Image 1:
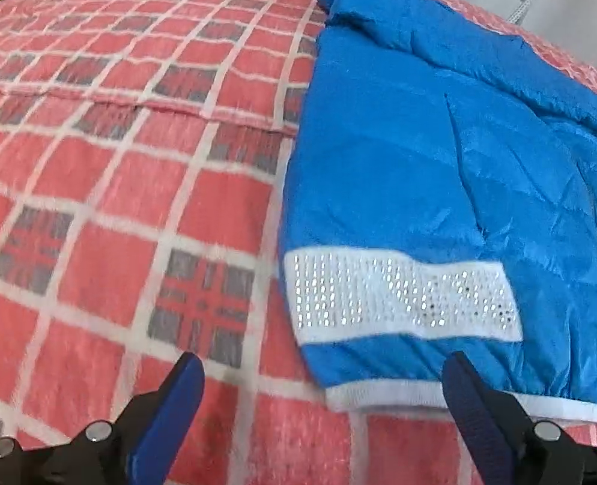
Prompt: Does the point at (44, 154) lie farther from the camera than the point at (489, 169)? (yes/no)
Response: No.

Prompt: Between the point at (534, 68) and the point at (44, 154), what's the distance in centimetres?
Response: 50

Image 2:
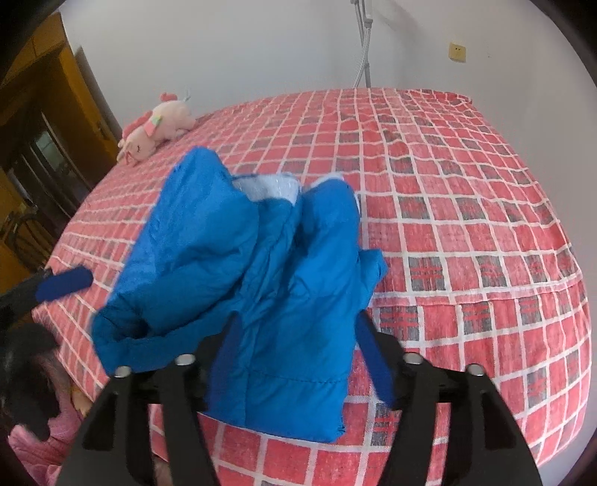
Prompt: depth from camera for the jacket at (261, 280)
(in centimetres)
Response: 18

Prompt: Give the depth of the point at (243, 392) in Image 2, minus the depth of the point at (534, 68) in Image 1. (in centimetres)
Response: -20

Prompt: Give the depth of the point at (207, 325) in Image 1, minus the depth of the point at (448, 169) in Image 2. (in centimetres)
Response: -17

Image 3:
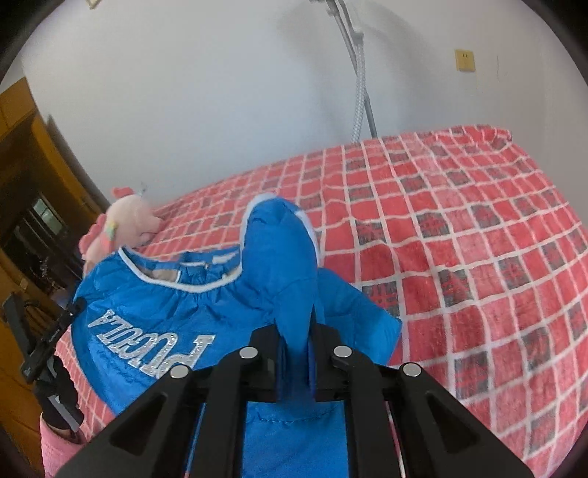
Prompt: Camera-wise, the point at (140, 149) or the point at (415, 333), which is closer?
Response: point at (415, 333)

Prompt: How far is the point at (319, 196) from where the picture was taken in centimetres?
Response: 40

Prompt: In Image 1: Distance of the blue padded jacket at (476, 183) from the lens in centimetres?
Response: 21

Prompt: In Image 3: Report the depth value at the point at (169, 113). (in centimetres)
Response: 92

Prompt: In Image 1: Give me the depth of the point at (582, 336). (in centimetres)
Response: 15

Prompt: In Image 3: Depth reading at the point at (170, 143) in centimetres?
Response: 106

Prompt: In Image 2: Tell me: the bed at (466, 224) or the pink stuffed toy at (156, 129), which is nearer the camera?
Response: bed

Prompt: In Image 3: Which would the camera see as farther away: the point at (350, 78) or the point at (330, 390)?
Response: point at (350, 78)

